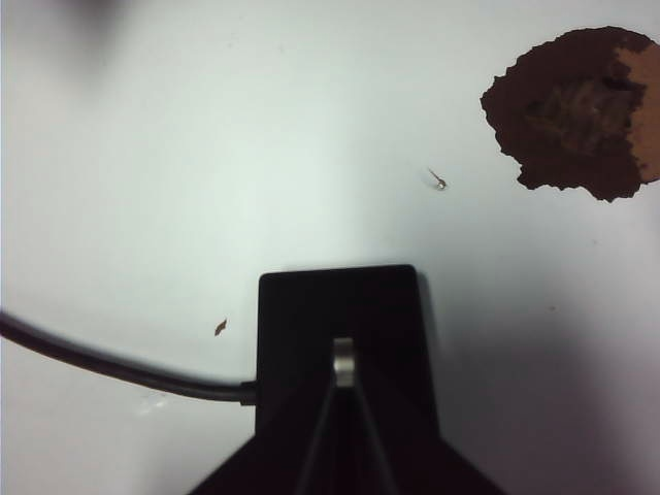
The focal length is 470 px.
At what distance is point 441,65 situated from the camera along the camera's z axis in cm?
18.4

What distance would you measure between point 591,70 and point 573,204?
61mm

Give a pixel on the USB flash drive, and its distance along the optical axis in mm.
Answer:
(345,361), 95 mm

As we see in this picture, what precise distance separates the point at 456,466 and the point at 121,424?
0.105m

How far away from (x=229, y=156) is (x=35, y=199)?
68mm

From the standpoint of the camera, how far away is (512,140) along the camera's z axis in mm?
170

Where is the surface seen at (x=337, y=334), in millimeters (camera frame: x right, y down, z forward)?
(1, 23, 123)

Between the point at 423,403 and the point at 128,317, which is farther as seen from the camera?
the point at 128,317

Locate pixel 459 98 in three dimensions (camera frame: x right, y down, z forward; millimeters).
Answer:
(47, -56, 178)

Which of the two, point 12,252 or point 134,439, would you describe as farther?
point 12,252

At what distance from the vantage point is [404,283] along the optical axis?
128mm

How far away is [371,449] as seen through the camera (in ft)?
0.231

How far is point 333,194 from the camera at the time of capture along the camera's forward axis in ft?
0.530

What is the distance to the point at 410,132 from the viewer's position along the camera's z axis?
6.76 inches

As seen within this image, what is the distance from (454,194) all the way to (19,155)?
6.15 inches

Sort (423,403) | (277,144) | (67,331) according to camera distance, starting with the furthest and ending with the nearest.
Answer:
(277,144) > (67,331) > (423,403)

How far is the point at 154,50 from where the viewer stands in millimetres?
189

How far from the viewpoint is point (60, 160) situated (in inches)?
6.64
